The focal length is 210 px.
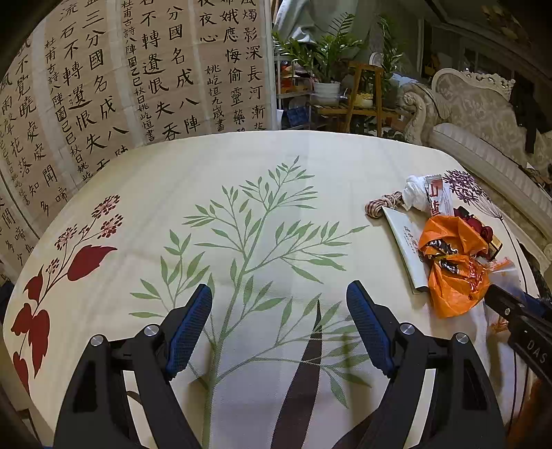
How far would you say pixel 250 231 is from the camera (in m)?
0.19

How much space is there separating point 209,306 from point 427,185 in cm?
21.6

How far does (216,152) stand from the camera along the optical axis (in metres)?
0.31

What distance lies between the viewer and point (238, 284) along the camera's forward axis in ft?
0.49

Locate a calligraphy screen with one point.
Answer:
(121, 76)

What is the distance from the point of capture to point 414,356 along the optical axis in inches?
2.14

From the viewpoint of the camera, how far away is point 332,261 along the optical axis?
15.9 cm

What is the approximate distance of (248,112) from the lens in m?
0.84

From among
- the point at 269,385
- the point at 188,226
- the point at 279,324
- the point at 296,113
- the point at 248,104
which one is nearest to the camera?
the point at 269,385

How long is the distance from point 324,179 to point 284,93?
3.674ft

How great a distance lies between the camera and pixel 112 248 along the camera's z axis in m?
0.18

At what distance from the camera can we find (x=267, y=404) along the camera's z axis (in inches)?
3.58

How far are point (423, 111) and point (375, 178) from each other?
1.42 m

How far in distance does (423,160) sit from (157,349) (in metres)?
0.40

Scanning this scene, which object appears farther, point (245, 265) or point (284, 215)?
point (284, 215)

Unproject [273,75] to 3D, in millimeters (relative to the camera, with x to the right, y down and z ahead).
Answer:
(-25, -715, 776)

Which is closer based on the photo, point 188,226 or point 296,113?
point 188,226

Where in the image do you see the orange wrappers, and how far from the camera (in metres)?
(452,263), 0.114 metres

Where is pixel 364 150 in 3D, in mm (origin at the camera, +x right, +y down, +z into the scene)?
(135, -129, 298)
